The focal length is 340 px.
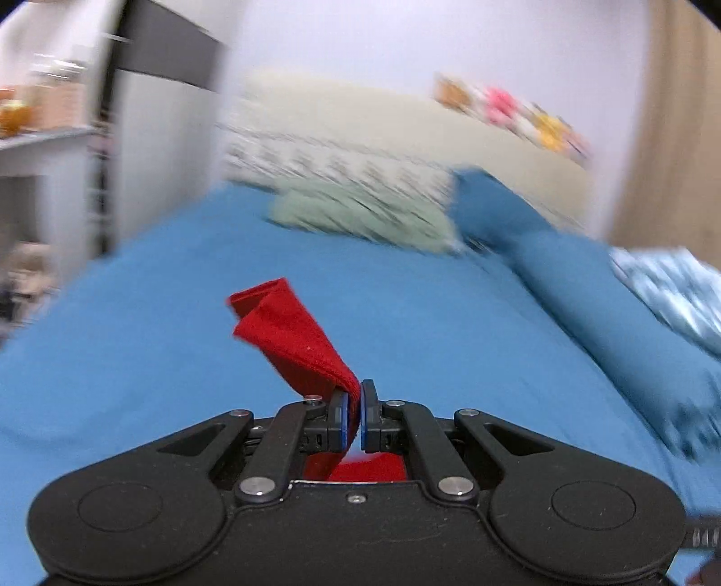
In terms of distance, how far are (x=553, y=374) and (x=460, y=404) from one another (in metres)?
0.280

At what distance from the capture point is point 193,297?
56.8 centimetres

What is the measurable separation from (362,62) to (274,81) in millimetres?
414

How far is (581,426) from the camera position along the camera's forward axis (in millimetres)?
485

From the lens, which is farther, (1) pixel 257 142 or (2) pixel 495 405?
(1) pixel 257 142

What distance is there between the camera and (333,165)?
52.84 inches

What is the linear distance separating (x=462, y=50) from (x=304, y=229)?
1.222 metres

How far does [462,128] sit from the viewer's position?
1300 mm

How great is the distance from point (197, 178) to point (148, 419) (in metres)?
1.362

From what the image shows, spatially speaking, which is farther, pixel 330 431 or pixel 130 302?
pixel 130 302

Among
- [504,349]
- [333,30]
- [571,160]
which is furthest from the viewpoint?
[571,160]

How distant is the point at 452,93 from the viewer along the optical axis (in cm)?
126.5

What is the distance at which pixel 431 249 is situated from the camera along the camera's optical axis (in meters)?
1.118

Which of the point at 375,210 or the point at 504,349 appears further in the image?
the point at 375,210

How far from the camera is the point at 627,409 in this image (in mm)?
525

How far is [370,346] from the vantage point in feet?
1.900

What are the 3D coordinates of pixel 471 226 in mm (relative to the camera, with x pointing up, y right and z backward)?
(374, 477, -1329)

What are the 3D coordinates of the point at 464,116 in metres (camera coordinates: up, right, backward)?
(0.906, 0.483, -1.280)

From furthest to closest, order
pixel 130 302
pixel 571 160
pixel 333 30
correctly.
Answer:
pixel 571 160
pixel 333 30
pixel 130 302

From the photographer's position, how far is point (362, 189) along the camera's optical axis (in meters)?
1.179

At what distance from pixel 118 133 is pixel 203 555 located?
1.107 m

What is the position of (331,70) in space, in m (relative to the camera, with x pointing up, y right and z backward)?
(1.120, -0.129, -1.224)

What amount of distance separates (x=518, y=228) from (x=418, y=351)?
1015 millimetres
